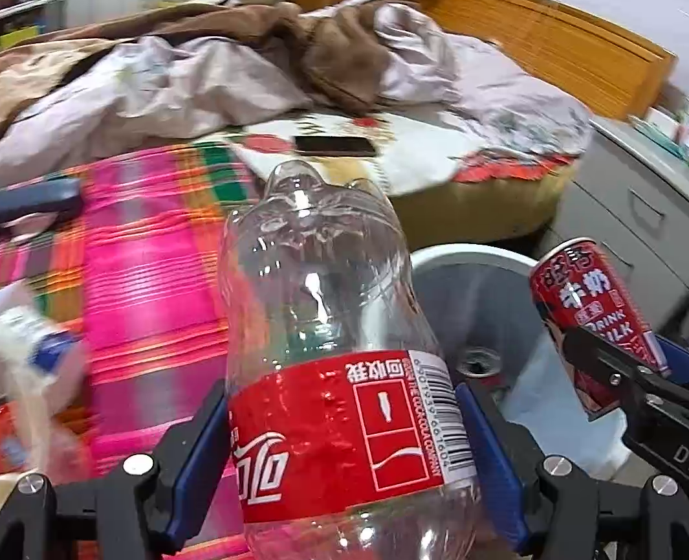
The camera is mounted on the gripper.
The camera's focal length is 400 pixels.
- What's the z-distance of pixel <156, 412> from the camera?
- 20.7 cm
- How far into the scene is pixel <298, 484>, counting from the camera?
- 7.7 cm
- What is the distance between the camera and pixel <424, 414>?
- 8.5 cm
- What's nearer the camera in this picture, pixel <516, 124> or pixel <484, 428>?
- pixel <484, 428>
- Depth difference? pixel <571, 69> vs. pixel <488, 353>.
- 60.4 cm
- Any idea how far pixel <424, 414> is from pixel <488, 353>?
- 33.7 cm
